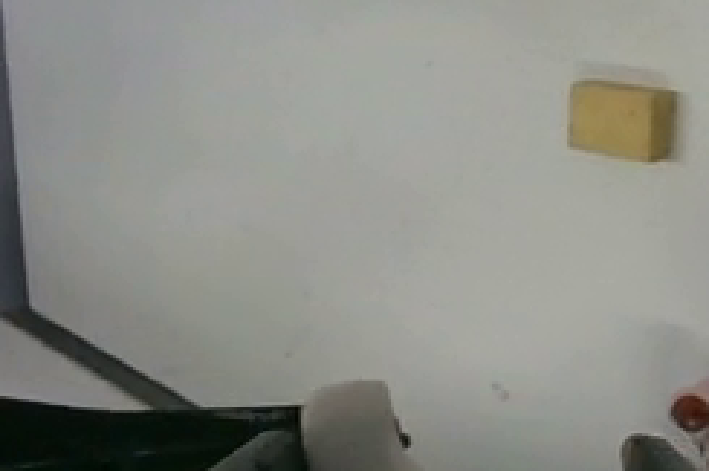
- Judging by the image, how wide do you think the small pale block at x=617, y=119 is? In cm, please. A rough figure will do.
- 2 centimetres
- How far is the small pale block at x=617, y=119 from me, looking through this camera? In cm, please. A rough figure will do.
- 36 centimetres
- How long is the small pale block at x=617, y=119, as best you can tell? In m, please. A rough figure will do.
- 0.03 metres
